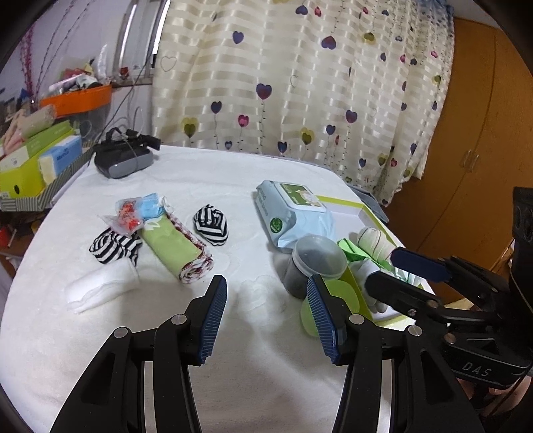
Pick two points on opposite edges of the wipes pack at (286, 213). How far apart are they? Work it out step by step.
True size ≈ 10.0 cm
Opposite edges: (262, 219), (323, 205)
Apparent size = sqrt((323 - 262)^2 + (219 - 205)^2) = 63 px
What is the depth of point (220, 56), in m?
0.481
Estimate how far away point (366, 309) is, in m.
0.217
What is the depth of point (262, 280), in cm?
26.2
